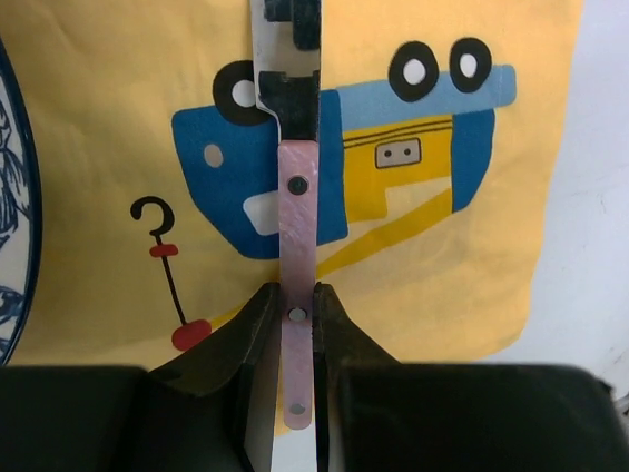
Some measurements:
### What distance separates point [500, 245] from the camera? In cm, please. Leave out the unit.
18.6

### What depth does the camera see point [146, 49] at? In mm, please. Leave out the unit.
107

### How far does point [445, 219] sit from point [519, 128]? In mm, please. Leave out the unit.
43

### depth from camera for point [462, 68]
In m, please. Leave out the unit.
0.143

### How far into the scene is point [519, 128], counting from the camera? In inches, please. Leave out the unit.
6.4

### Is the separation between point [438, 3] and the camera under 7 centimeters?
no

